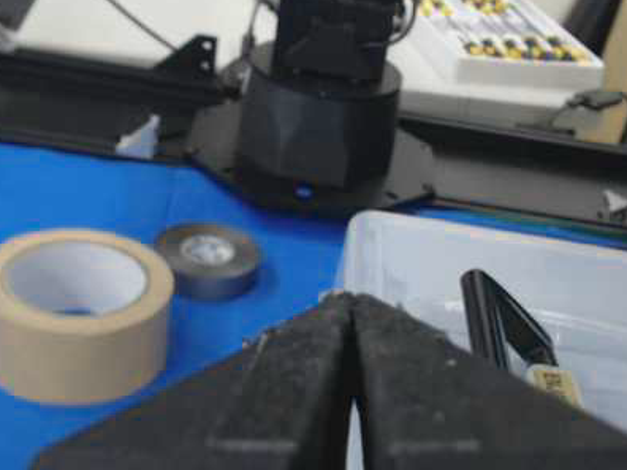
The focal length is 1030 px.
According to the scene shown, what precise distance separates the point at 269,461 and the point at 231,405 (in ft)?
0.051

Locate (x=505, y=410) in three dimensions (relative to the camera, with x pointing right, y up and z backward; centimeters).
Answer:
(1.9, -1.7, -9.9)

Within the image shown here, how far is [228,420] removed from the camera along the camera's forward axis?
0.324 feet

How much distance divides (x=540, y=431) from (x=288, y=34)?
0.627 metres

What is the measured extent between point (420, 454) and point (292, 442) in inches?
0.50

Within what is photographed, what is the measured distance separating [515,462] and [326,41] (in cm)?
63.2

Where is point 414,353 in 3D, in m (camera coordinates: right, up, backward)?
(0.012, -0.014, -0.122)

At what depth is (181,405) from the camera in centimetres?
10.3

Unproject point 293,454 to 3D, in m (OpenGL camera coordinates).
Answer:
(-0.002, -0.019, -0.089)

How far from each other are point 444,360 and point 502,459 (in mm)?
33

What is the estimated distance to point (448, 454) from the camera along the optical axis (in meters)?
0.088

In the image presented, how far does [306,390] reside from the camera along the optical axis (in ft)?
0.358

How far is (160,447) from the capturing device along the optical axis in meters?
0.091

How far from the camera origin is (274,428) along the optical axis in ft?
0.317

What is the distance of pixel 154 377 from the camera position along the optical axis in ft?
1.877

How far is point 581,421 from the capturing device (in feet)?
0.312

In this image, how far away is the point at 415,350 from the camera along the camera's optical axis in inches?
4.86
